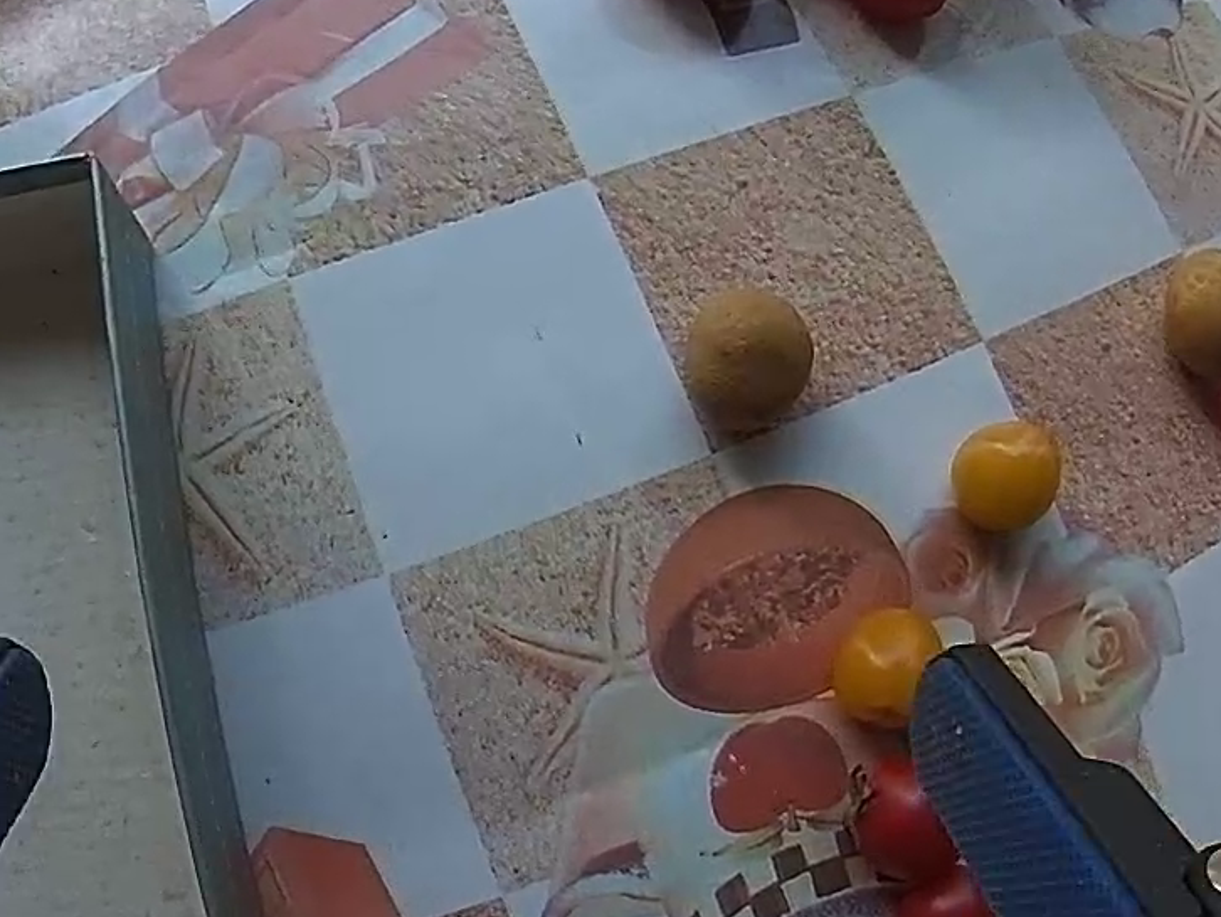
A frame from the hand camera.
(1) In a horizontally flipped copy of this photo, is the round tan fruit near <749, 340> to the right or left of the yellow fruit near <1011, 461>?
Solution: Right
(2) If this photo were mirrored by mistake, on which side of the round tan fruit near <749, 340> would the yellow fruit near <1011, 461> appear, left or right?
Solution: Left
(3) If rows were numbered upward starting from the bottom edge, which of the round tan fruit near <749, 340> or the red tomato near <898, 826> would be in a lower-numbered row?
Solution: The red tomato
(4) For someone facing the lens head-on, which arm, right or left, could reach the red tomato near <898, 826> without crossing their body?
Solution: Left
